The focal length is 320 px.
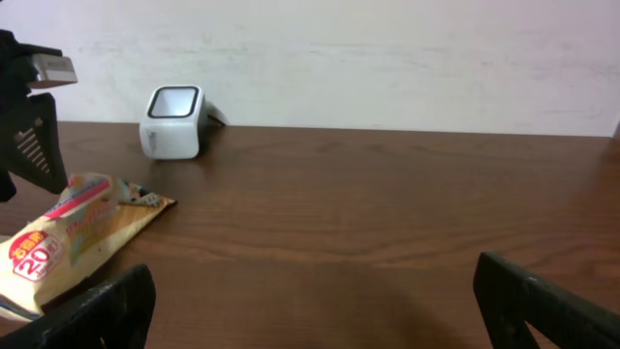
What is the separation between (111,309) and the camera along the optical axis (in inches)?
2.91

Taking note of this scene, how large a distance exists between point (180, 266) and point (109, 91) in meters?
0.45

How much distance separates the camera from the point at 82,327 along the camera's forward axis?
0.07m

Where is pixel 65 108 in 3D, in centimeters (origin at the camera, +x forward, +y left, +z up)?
(61.8, 48.0, 12.9)

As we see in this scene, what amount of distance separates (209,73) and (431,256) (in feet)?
1.55

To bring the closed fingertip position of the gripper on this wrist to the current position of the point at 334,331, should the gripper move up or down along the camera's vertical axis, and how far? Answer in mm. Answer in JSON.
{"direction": "down", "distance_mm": 94}

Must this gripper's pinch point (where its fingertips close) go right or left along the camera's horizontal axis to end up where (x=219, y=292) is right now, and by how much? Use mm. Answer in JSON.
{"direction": "left", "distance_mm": 80}

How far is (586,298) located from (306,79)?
47.3 cm

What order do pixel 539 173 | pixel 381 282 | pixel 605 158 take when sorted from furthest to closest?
pixel 605 158, pixel 539 173, pixel 381 282

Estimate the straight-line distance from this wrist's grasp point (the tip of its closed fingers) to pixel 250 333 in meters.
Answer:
0.19

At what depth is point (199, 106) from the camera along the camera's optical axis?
0.49 metres

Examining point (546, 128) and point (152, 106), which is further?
point (546, 128)

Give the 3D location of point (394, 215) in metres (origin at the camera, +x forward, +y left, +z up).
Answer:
(0.384, -0.107, -0.052)

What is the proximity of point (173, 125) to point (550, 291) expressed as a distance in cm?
48.1

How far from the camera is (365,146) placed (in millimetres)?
543

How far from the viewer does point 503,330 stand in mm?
82

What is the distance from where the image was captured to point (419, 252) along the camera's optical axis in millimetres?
331

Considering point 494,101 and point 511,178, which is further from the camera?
point 494,101

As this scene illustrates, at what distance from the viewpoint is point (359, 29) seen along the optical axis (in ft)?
1.70

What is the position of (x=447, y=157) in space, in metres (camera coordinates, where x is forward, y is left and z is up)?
(0.511, -0.228, 0.026)

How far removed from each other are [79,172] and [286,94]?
1.156 ft

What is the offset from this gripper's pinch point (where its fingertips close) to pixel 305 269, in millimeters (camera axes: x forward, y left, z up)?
(215, 1, -60)

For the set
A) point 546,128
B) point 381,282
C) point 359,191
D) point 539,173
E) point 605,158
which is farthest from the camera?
point 546,128

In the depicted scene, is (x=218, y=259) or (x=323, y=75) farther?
(x=323, y=75)

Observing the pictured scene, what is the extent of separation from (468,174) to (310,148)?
0.814 ft

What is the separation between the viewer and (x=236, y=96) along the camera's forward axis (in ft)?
1.93

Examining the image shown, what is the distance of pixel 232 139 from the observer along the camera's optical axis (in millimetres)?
565
